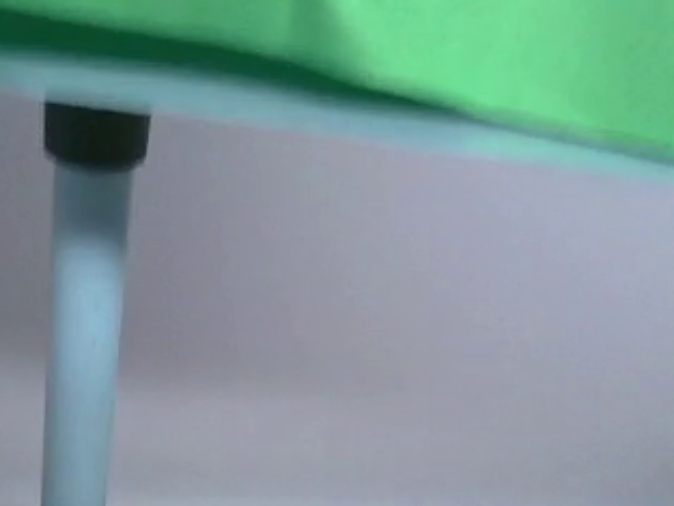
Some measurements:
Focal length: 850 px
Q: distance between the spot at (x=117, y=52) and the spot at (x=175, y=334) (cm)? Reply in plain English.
I'd say 50.6 centimetres.
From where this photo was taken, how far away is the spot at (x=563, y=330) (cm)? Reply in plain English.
The camera is 69.7 centimetres from the spot at (x=563, y=330).
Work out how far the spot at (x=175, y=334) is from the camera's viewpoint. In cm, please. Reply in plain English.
Maybe 61.7 centimetres.
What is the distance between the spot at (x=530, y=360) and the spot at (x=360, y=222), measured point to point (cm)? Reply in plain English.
It comes to 19.8 centimetres.
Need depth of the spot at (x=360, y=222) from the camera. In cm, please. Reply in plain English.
About 61.3 centimetres.
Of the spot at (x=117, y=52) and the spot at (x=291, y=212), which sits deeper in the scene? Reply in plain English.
The spot at (x=291, y=212) is deeper.
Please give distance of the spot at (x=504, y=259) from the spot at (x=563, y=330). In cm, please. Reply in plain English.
8.9 centimetres
